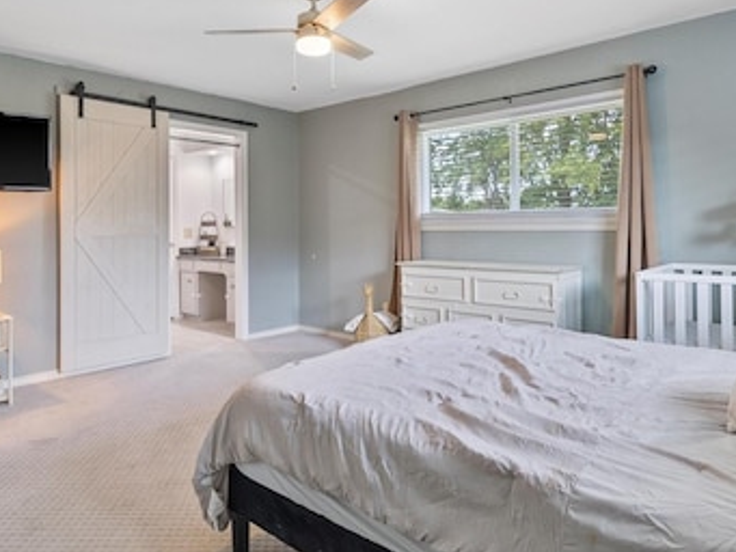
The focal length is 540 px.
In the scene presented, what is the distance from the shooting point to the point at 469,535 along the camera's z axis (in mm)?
1339

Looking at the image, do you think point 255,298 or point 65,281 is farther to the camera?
point 255,298

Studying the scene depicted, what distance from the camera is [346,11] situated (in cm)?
250

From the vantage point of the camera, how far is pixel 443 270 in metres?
4.49

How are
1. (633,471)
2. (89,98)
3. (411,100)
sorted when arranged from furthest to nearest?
(411,100) > (89,98) > (633,471)

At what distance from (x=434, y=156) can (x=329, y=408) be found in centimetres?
386

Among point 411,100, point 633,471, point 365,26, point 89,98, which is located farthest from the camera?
point 411,100

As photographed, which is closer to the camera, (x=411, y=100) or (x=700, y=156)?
(x=700, y=156)

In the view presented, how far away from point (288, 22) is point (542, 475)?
10.1ft

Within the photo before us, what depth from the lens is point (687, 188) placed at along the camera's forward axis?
12.2 ft

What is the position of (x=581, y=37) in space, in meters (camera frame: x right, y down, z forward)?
(1.52, -1.74, 3.88)

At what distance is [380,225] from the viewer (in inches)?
214

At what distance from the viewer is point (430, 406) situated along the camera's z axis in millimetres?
1693

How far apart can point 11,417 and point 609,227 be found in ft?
14.2

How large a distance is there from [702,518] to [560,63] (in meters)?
3.81

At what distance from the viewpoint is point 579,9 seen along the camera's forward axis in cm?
334

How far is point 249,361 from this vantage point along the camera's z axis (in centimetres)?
484

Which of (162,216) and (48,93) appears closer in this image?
(48,93)

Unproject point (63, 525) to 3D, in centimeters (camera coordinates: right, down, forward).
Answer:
(-128, 103, 225)

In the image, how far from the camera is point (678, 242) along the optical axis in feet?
12.5

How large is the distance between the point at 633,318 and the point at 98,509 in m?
3.44

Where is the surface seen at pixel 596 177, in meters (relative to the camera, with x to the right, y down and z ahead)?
(1.71, -0.77, 4.18)

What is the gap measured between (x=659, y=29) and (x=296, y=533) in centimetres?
387
